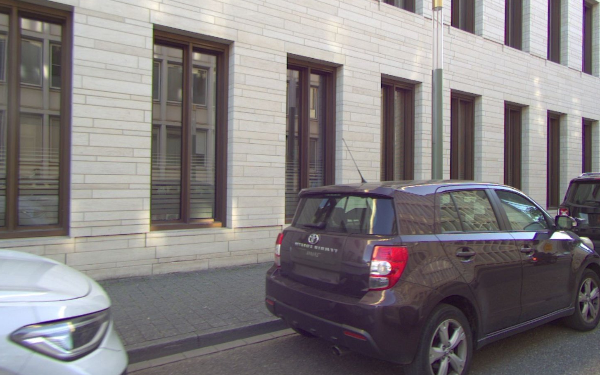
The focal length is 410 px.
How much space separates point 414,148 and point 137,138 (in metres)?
6.30

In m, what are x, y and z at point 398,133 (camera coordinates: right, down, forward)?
(2.36, -1.25, 9.85)

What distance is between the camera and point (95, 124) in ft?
18.1

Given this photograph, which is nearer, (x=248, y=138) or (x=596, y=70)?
(x=248, y=138)

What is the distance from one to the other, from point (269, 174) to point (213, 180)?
99cm

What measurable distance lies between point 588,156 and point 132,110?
16.0 metres

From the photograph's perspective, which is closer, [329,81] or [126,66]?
[126,66]

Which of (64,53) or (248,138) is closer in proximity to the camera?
(64,53)

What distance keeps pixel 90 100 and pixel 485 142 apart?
963cm

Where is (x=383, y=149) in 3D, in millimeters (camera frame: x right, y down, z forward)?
(1885, -833, 9366)

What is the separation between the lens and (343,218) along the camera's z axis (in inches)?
143

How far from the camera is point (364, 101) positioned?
844 centimetres

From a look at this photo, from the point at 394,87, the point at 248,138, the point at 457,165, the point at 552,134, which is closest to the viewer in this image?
the point at 248,138

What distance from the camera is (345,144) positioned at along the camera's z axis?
8.20 metres

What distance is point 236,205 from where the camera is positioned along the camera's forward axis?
6.82m

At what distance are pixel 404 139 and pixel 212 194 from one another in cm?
494

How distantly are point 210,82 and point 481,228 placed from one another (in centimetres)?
523

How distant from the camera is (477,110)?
1092cm

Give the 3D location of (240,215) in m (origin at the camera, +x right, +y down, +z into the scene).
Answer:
(-1.01, 0.45, 6.87)

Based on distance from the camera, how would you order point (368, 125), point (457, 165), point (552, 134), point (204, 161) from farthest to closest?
point (552, 134) > point (457, 165) > point (368, 125) > point (204, 161)

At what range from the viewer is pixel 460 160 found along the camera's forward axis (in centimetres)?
1124

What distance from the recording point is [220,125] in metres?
6.84

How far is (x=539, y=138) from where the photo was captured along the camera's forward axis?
12.7 meters
